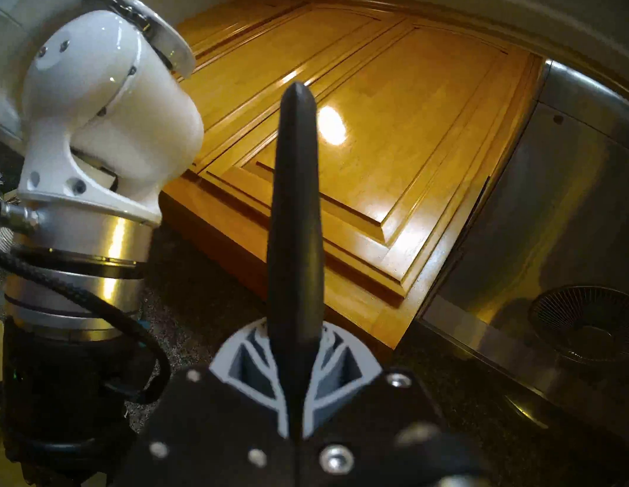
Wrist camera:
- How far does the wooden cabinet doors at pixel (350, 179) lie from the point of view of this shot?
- about 46.9 centimetres
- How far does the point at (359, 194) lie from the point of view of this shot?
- about 45.1 centimetres
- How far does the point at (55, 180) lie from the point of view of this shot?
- about 10.8 centimetres
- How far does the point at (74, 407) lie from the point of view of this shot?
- about 11.5 centimetres
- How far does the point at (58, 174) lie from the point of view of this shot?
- about 10.8 centimetres
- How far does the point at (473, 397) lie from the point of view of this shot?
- about 54.4 centimetres
